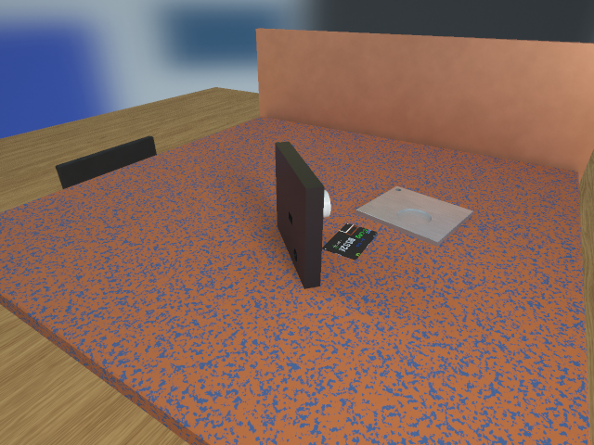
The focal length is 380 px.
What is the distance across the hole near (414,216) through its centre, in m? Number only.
0.05
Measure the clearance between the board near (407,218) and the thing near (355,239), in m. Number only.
0.03
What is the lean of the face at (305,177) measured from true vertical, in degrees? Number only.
89
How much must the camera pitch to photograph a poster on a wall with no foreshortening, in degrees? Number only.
30
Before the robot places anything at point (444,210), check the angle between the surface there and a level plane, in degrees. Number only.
0
